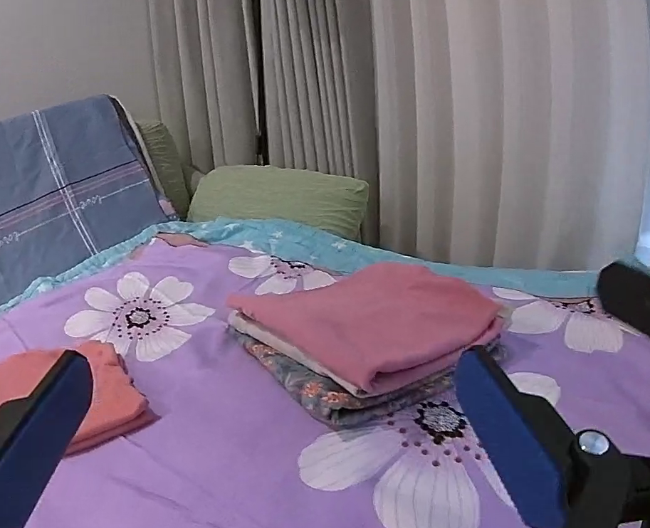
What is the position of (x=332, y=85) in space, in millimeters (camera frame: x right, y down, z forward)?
(24, -457, 1060)

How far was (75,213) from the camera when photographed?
1.00 meters

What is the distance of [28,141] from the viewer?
964mm

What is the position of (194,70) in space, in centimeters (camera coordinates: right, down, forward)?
(-44.1, -66.6, 135.6)

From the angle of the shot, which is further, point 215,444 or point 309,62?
point 309,62

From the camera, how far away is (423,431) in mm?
350

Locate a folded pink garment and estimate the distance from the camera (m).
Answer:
[369,327], 0.414 m

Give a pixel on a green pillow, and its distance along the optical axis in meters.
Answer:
[283, 199], 1.053 meters

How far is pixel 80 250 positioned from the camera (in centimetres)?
97.5

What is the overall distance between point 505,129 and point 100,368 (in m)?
0.91

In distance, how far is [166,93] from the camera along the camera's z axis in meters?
1.48

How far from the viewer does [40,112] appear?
3.310 feet

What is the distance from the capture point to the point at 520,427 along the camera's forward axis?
3.25 inches

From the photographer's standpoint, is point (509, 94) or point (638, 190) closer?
point (638, 190)

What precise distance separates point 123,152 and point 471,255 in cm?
100.3

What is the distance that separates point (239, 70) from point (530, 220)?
955mm

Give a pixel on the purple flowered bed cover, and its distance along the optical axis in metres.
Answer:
(212,484), 0.313 metres

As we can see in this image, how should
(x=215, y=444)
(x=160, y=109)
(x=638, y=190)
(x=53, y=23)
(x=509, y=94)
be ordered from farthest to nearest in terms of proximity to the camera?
1. (x=160, y=109)
2. (x=53, y=23)
3. (x=509, y=94)
4. (x=638, y=190)
5. (x=215, y=444)

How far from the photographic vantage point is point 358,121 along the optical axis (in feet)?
3.52

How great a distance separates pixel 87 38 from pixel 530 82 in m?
1.39

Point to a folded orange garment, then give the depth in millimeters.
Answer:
[114, 399], 404 millimeters
